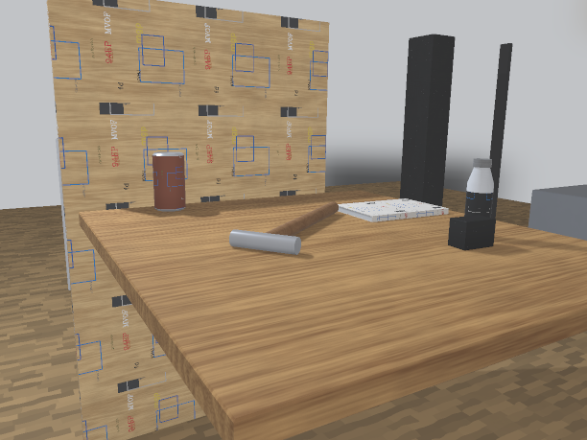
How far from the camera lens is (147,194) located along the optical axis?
4.196 feet

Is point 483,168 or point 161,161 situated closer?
point 483,168

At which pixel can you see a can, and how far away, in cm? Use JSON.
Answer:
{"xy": [169, 181], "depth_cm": 102.7}

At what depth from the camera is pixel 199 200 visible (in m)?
1.353

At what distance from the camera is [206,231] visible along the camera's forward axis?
0.870 m

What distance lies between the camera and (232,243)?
762 mm

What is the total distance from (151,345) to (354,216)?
2.361ft

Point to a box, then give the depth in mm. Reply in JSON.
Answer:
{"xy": [471, 232], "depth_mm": 764}

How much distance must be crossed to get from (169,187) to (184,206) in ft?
0.191

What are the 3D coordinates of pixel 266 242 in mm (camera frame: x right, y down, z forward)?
(-41, 33, 736)

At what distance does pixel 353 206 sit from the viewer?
1060 mm

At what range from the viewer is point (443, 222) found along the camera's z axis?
0.967 meters

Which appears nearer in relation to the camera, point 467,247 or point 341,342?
point 341,342

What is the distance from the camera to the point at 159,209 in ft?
3.419

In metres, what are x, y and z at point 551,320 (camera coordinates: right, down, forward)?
(0.267, 0.104, 0.508)

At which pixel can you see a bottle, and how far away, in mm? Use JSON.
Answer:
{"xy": [480, 189], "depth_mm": 818}

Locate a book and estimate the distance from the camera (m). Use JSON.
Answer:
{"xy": [390, 210], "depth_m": 1.023}

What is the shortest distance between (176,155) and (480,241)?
61.7 centimetres

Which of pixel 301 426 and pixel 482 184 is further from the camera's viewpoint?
pixel 482 184

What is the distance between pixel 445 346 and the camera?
444mm

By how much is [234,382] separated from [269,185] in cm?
109.7
